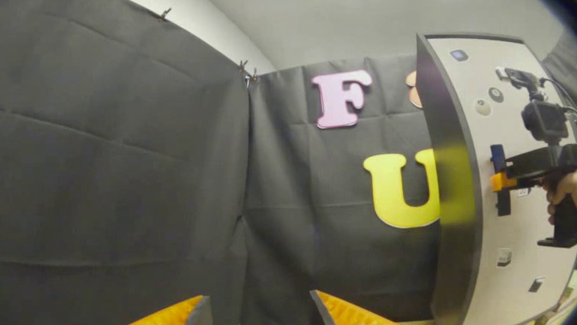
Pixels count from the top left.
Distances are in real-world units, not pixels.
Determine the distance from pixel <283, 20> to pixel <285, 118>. ~1.649 metres
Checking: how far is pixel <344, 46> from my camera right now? ~2.367 metres
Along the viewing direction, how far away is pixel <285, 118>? ~1.087 metres
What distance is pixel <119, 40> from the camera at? ~0.549 metres
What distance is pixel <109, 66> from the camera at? ~0.519 metres
